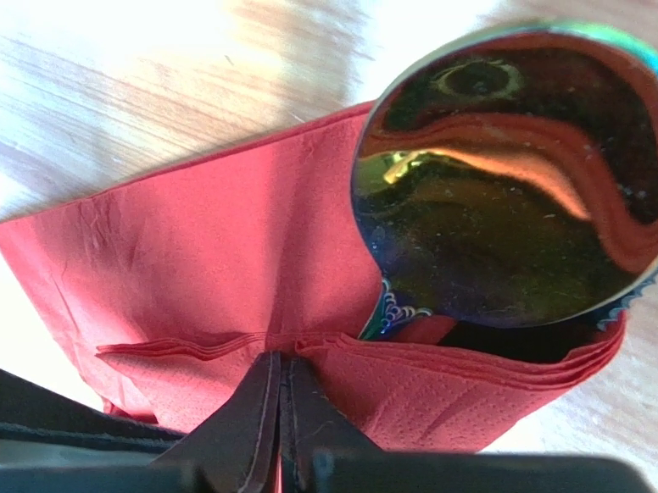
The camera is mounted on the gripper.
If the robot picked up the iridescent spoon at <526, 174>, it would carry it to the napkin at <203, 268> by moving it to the left in the frame.
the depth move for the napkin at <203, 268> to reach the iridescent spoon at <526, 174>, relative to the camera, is closer
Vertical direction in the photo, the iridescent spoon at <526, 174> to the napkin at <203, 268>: down.
